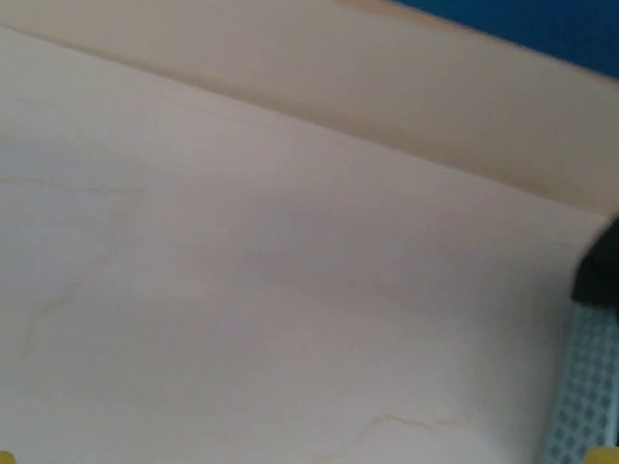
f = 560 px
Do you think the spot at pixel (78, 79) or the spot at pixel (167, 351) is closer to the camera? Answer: The spot at pixel (167, 351).
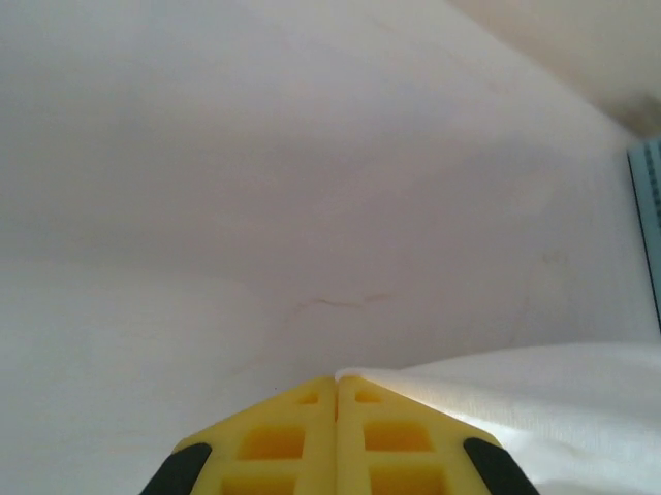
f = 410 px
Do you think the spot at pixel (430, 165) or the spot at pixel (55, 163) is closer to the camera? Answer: The spot at pixel (55, 163).
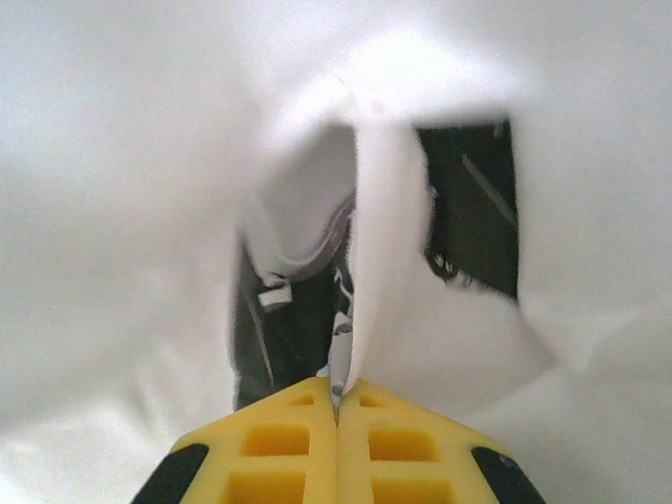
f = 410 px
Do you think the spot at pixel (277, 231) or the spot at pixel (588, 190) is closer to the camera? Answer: The spot at pixel (588, 190).
